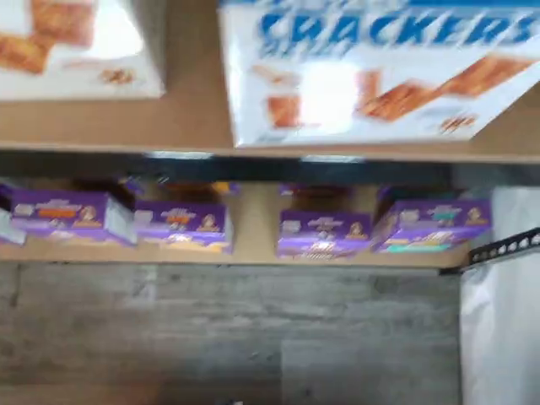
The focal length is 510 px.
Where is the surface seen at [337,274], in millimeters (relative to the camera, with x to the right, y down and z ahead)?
(121, 126, 1016)

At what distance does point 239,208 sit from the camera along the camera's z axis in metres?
0.962

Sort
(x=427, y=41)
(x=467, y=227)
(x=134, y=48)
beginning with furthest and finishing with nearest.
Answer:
(x=467, y=227) > (x=134, y=48) > (x=427, y=41)

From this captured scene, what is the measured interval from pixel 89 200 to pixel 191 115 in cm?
50.6

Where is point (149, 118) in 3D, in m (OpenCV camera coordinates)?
(-0.077, -0.056, 0.307)

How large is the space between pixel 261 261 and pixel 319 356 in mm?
219

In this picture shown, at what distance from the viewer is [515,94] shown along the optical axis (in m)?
0.247

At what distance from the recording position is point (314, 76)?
0.219 m

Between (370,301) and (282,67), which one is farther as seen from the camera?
(370,301)

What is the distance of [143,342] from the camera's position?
0.984 m

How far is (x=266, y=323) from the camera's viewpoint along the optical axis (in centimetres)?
99.5

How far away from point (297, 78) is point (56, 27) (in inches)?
4.38

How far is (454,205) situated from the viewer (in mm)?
771

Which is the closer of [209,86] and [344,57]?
[344,57]

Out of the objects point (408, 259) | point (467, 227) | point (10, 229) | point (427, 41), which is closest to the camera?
point (427, 41)

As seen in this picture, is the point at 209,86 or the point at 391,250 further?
the point at 391,250

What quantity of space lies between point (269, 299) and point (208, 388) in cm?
20.0

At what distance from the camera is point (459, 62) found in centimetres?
21.0

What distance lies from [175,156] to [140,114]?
0.036m

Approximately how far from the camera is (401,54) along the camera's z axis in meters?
0.202

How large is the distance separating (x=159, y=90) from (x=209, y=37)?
49mm

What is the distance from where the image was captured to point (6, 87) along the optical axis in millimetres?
285

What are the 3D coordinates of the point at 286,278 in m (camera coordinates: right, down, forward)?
(0.018, 0.132, 1.013)
